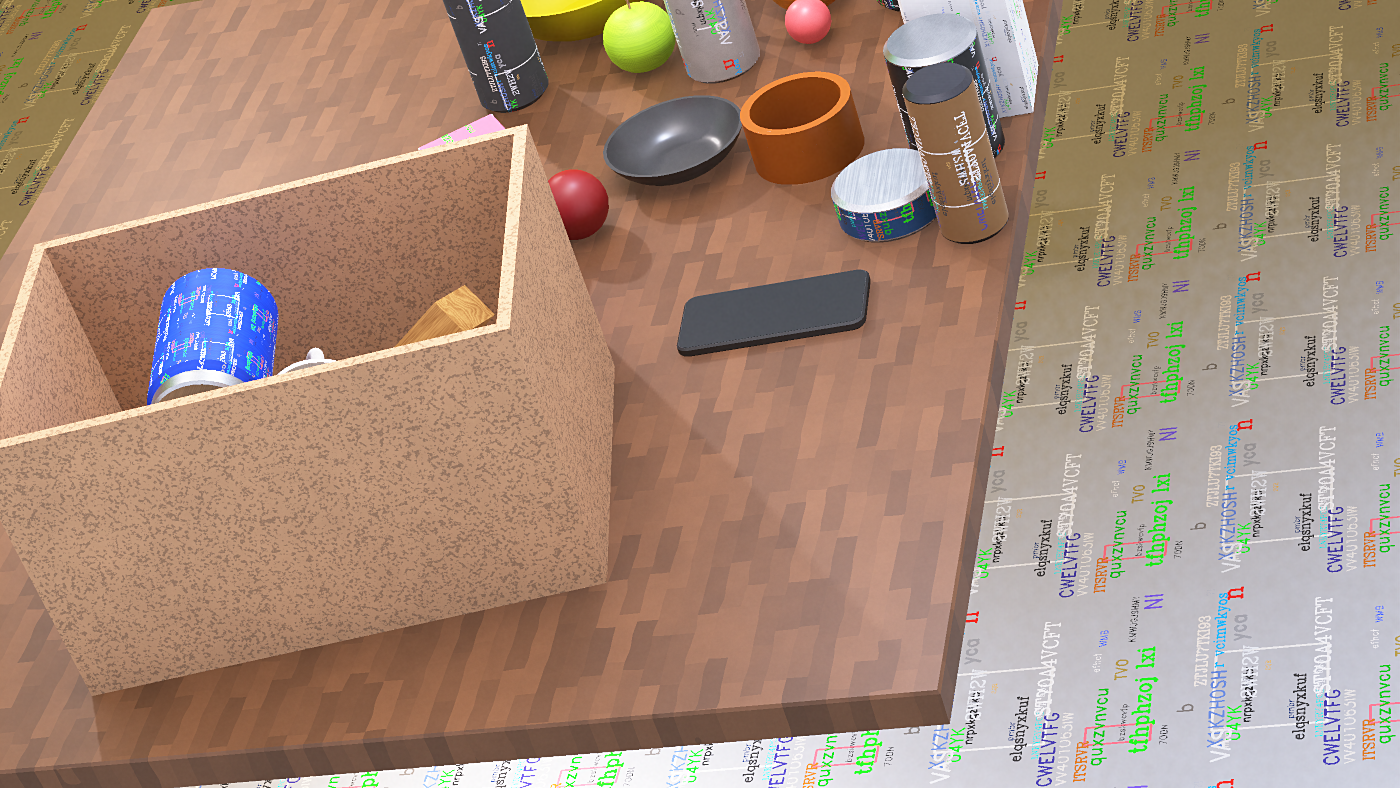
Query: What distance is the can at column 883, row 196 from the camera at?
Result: 2.34 metres
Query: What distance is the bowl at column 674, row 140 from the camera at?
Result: 2.56 metres
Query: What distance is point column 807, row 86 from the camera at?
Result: 2.50 metres
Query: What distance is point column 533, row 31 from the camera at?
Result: 2.72 metres
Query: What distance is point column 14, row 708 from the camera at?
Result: 2.18 metres
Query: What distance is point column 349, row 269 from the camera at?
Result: 2.26 metres
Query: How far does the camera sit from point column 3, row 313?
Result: 2.65 metres
